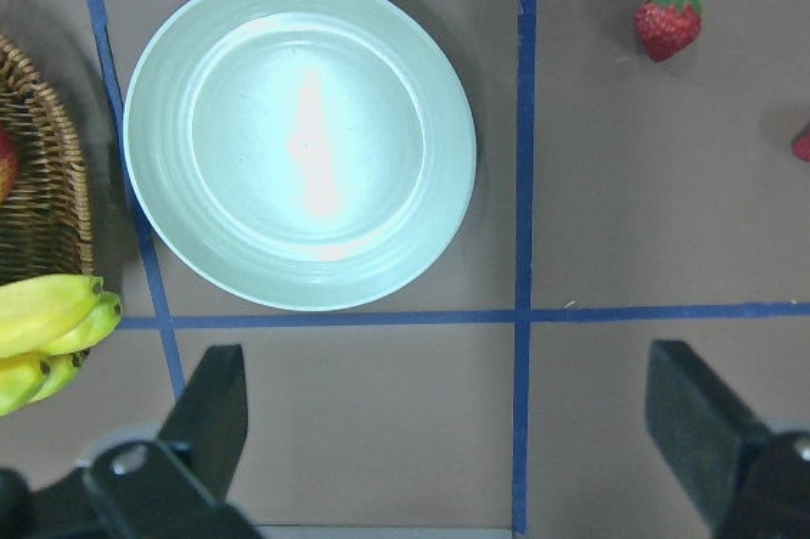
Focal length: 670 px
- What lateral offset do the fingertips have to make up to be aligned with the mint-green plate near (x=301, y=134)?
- left 7.1 centimetres
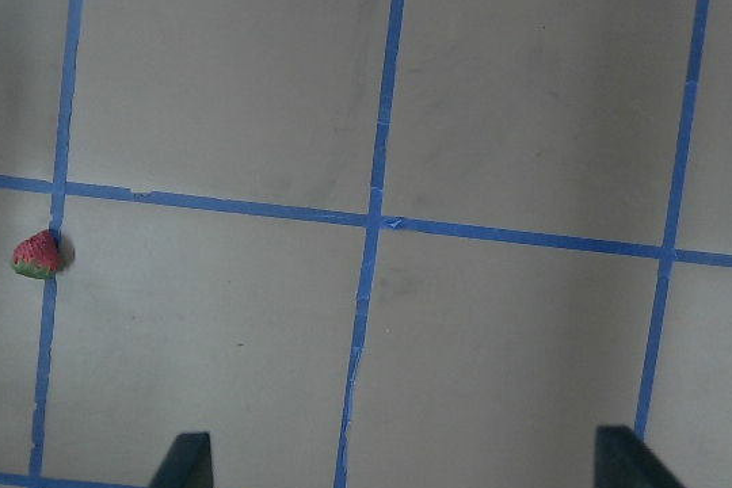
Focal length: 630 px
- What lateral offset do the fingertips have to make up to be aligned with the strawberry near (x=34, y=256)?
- left 24.8 centimetres
